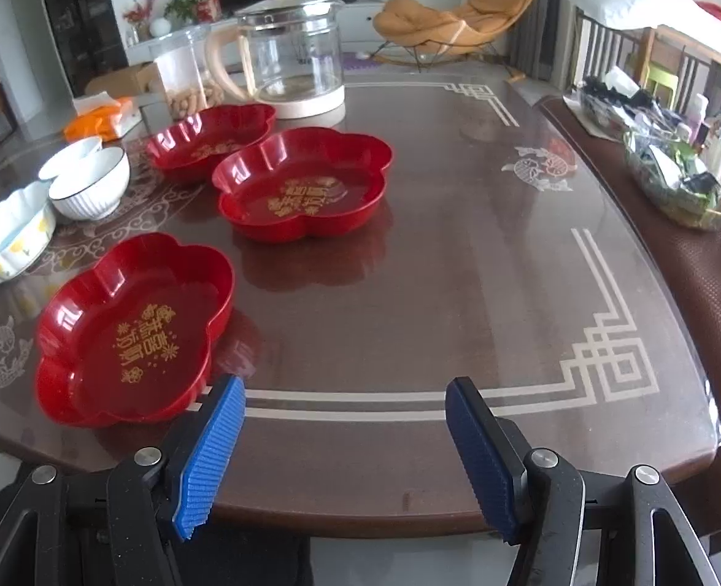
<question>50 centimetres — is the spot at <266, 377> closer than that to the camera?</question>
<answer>yes</answer>
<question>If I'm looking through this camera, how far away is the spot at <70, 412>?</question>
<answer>20.1 centimetres</answer>
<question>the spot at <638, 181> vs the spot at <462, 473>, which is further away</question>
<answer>the spot at <638, 181></answer>
